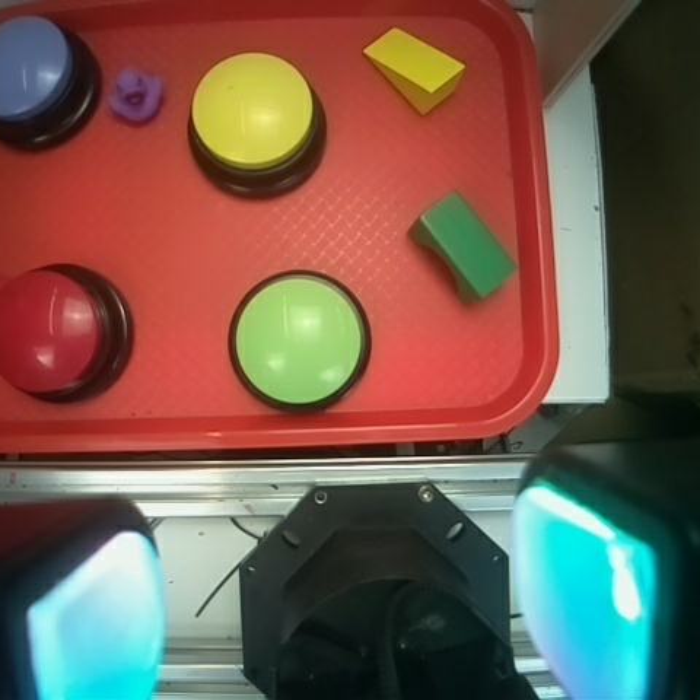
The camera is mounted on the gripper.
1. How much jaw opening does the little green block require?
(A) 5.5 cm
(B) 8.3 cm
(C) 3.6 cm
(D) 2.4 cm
(C) 3.6 cm
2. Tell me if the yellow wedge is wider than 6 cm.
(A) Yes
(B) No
(B) No
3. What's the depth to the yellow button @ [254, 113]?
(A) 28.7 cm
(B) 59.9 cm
(A) 28.7 cm
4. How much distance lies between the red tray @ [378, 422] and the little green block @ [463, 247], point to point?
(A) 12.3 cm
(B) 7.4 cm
(A) 12.3 cm
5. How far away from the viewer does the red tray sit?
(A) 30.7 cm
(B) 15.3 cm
(A) 30.7 cm
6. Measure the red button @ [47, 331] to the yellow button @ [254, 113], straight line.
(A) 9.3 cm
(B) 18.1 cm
(B) 18.1 cm
